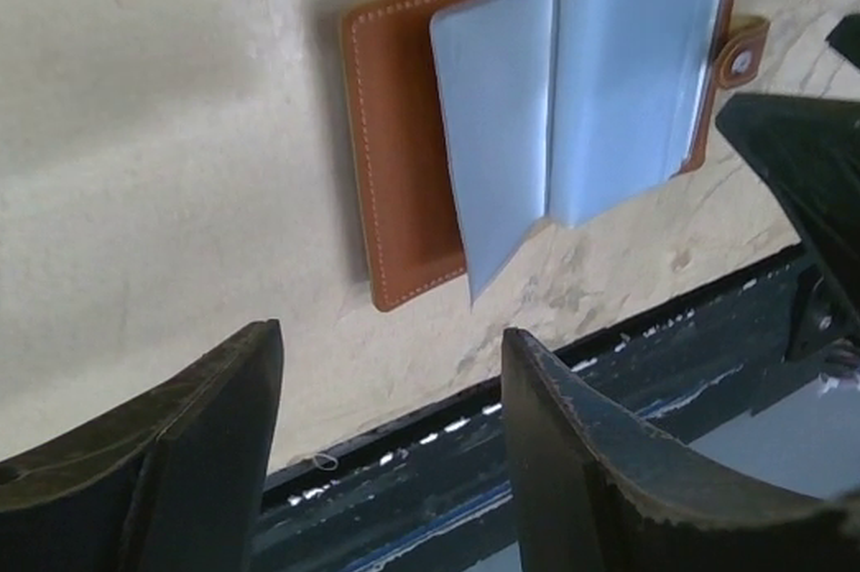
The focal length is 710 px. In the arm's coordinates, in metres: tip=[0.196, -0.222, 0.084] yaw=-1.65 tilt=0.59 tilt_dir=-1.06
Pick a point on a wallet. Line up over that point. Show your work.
Wallet: at (540, 68)
Where the gripper would land: (267, 185)
Gap right in the image ≈ 0.088 m
Gap up in the image ≈ 0.025 m
Image right, in the arm's axes = (cos(yaw), sin(yaw)) = (cos(-1.65), sin(-1.65)) = (-0.079, -0.997)
Image up, in the arm's axes = (-sin(yaw), cos(yaw)) = (0.997, -0.079)
Move = gap right × image right + gap up × image up = 0.088 × (-0.079, -0.997) + 0.025 × (0.997, -0.079) = (0.018, -0.090) m
Goal = tip + move = (0.196, -0.222) + (0.018, -0.090) = (0.214, -0.312) m
Length of the move = √(0.018² + (-0.090)²) = 0.092 m
Lined up before the move (within 0.02 m)? 0.092 ≥ 0.02, so no
